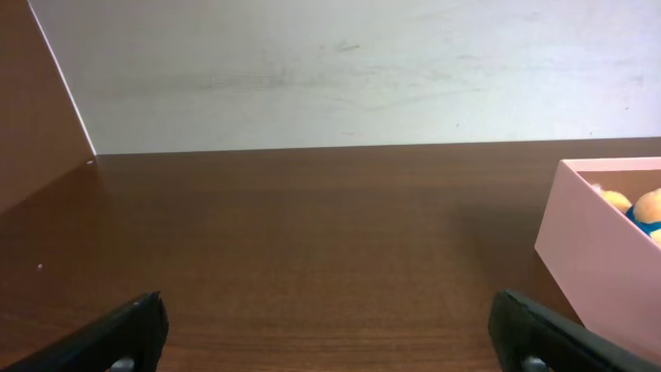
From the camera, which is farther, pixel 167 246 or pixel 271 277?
pixel 167 246

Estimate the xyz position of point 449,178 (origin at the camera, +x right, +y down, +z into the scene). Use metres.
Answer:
(0.175, -0.012, 0.505)

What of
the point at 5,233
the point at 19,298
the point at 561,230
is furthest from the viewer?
the point at 5,233

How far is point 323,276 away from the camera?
349mm

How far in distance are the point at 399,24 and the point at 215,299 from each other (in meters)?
0.463

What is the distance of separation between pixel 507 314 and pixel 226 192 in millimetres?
474

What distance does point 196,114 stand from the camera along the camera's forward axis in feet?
2.067

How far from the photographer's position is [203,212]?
47.2cm

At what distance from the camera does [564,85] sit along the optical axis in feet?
1.801

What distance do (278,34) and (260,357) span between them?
471mm

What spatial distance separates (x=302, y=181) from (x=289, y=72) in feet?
0.626

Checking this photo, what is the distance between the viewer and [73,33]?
1.889ft

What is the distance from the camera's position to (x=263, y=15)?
538 millimetres

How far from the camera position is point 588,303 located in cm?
27.2

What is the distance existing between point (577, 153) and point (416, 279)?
0.405 metres

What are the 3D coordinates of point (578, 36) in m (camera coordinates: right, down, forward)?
(0.373, -0.225, 0.512)

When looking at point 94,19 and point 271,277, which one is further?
point 94,19

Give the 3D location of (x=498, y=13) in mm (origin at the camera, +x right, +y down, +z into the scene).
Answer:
(251, -257, 507)

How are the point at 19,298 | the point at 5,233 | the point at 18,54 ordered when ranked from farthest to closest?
the point at 18,54 > the point at 5,233 > the point at 19,298

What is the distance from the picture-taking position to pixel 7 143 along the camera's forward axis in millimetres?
521

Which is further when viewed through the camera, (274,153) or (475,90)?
(274,153)

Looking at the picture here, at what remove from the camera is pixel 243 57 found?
0.572m

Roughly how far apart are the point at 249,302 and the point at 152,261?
0.471ft
